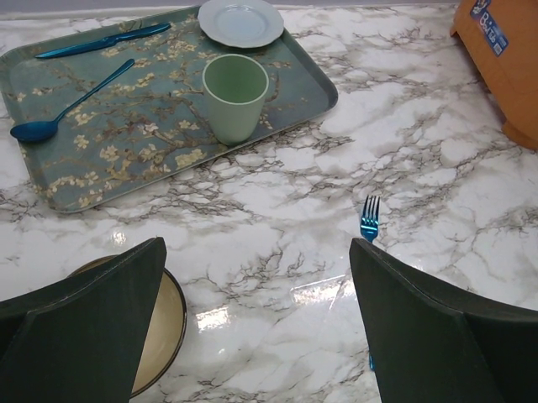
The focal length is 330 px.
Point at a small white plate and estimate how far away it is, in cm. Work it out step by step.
Position in the image: (241, 21)
Edges: (199, 24), (283, 24)
Size in the image = 283 - 199 = 84 px
Actual size ≈ 14.6 cm
Depth = focal length × actual size / size in the image = 330 × 14.6 / 84 = 57.4 cm
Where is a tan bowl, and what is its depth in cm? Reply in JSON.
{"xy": [164, 327], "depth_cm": 35.0}
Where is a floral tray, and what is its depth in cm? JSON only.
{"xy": [126, 143], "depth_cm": 45.3}
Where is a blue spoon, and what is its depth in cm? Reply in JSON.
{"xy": [35, 131], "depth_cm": 42.4}
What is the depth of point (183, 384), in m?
0.34
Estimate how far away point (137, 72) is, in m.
0.51
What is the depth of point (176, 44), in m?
0.55
